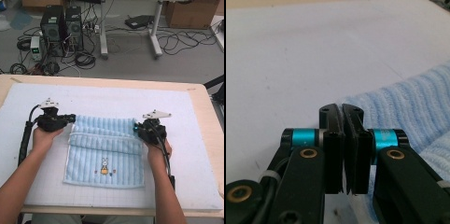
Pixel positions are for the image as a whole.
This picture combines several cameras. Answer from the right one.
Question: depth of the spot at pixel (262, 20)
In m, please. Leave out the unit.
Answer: 0.236

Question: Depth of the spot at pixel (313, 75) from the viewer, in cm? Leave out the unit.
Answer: 20.0

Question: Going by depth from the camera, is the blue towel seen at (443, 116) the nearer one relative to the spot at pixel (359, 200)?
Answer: No.

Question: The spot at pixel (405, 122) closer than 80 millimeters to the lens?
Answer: No.

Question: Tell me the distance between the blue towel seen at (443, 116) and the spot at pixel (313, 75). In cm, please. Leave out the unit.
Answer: 13.8

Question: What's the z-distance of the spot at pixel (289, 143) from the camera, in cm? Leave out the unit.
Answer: 8.1

